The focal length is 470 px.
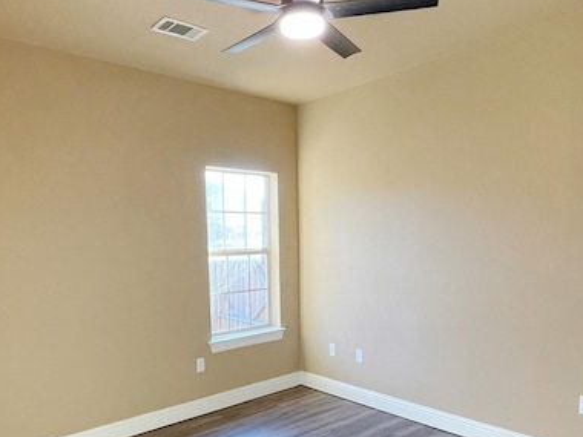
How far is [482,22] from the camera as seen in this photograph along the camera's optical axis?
3.05 metres

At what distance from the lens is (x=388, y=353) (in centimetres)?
386

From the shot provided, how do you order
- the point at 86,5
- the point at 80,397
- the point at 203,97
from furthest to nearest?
the point at 203,97 → the point at 80,397 → the point at 86,5

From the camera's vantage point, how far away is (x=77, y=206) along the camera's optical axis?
327 centimetres

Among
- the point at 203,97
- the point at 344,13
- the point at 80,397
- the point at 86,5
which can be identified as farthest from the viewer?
the point at 203,97

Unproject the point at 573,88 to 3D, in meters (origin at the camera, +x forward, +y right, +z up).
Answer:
(2.97, 1.67, 0.76)

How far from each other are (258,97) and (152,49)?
1283mm

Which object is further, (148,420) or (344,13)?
(148,420)

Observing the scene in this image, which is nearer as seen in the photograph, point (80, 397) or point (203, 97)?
point (80, 397)

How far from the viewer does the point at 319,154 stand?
4508 mm

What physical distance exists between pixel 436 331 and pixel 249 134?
2329 millimetres

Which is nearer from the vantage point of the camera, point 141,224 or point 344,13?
point 344,13

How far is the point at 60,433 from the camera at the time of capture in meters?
3.08

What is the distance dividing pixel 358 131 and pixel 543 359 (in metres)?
2.28

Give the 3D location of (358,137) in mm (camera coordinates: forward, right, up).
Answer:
(4181, 568, 679)

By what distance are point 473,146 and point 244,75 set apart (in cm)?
180

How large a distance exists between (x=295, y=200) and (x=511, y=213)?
2.06 metres

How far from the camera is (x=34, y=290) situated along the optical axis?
9.99 feet

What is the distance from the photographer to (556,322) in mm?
2961

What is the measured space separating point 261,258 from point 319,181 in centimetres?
91

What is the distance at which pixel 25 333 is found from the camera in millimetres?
2984

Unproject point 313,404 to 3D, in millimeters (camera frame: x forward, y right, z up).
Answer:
(4032, 194, -1648)

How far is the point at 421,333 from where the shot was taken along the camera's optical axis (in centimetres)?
365
